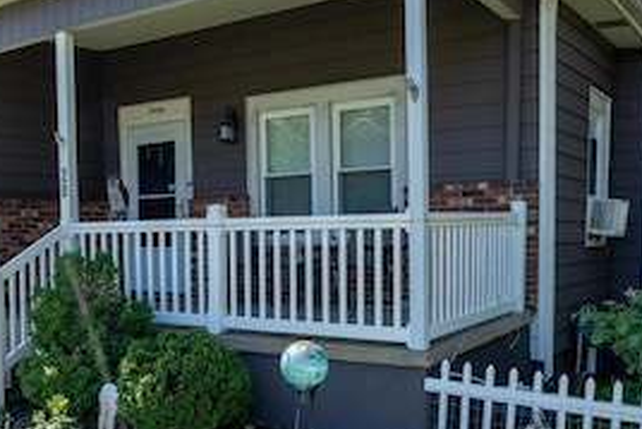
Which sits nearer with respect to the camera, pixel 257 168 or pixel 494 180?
pixel 494 180

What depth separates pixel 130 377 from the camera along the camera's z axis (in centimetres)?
464

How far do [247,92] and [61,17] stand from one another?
203cm

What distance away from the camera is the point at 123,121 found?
8.20 meters

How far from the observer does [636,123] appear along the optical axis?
7.95 m

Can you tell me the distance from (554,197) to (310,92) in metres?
2.40

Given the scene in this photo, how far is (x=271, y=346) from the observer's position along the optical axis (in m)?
4.89

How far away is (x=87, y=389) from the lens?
4951 mm

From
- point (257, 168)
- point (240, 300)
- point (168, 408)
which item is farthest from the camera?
point (257, 168)

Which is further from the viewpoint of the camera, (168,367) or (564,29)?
(564,29)

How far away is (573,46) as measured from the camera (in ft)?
22.0

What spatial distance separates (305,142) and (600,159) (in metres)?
2.93

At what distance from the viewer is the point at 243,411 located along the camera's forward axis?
4.75 metres

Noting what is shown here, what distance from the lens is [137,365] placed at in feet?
15.3

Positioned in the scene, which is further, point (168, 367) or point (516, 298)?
point (516, 298)

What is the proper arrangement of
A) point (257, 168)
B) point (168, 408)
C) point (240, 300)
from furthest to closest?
point (257, 168) → point (240, 300) → point (168, 408)

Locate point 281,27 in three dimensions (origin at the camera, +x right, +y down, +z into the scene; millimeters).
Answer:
(-417, -1769, 7225)

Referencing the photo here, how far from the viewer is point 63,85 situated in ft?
19.9

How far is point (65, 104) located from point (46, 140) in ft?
6.99

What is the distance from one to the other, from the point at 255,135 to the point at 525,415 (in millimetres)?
3834

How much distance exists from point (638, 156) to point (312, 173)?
131 inches

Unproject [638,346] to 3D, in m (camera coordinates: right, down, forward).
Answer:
(1.99, 0.85, 4.94)

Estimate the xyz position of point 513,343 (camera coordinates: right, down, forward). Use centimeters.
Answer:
(147, 102, 592)
